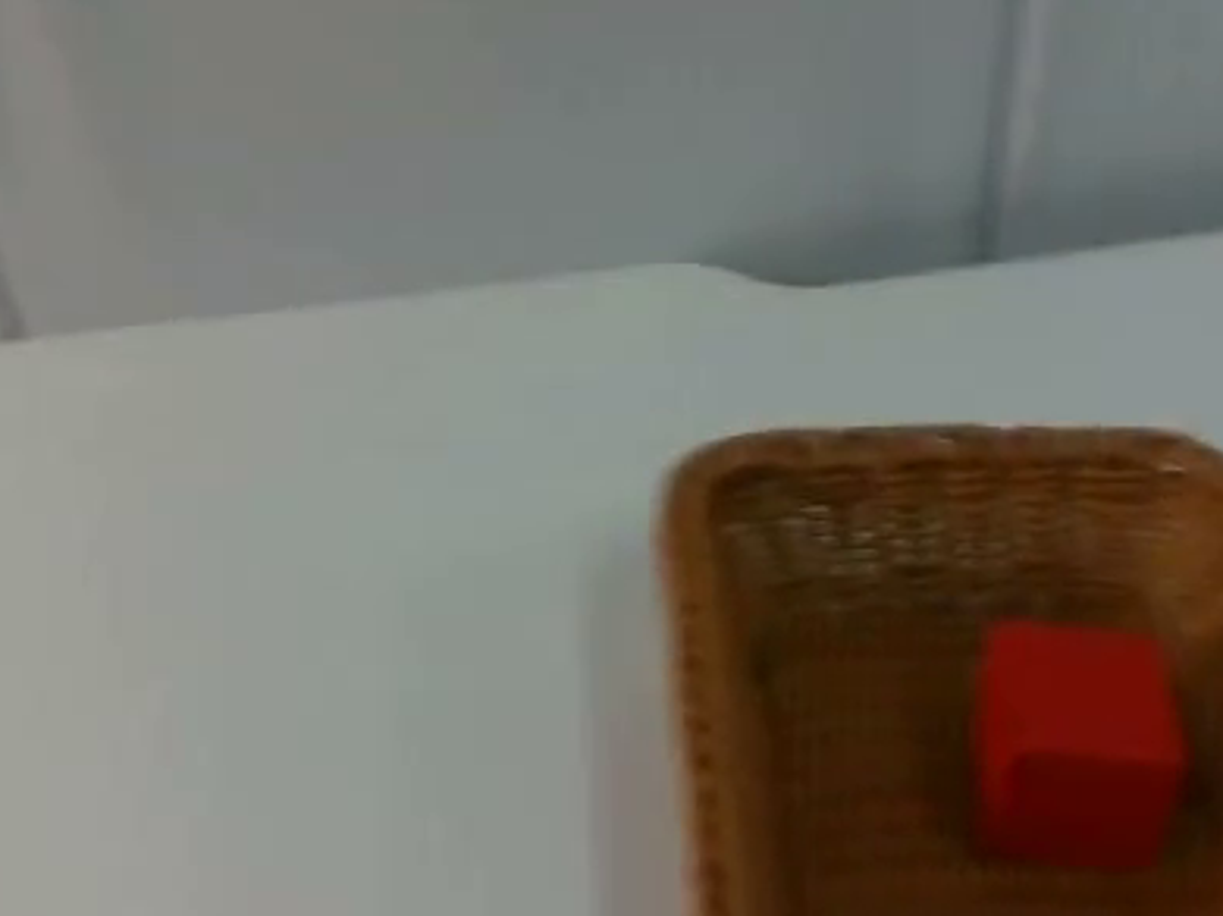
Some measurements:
The real-world width of the red cube at pixel 1077,716 is close to six centimetres.
Along the camera's viewing axis, the red cube at pixel 1077,716 is fifty-four centimetres out.
